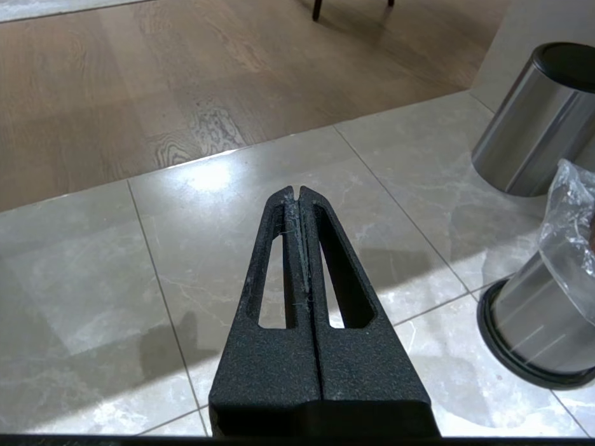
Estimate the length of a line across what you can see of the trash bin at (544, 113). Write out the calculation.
Actual size ~ 21.2 cm
Endpoints: (512, 87), (584, 145)
Size in the image = sqrt((584 - 512)**2 + (145 - 87)**2) = 92 px
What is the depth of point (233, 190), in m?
1.084
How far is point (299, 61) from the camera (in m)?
1.545
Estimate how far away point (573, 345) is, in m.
0.688
